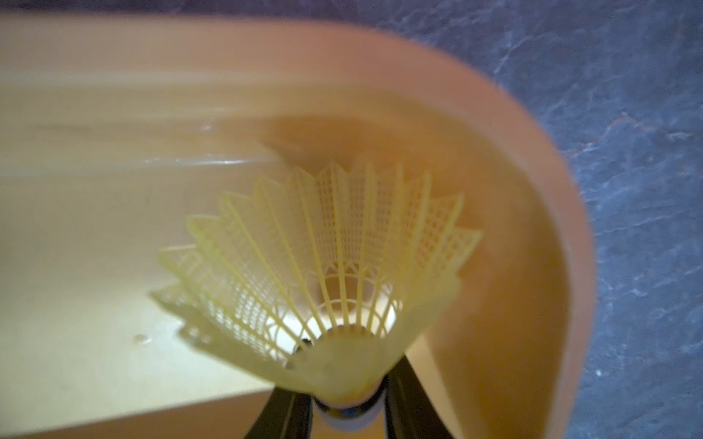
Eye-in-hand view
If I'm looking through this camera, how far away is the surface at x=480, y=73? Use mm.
The surface at x=480, y=73 sits about 95 mm away.
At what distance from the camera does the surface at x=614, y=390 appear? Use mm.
Its depth is about 166 mm.
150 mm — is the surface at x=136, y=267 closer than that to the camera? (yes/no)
yes
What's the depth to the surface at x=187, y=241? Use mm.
About 91 mm from the camera.
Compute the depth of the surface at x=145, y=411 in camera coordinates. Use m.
That's 0.109 m.
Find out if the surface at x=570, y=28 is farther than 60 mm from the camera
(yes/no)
yes
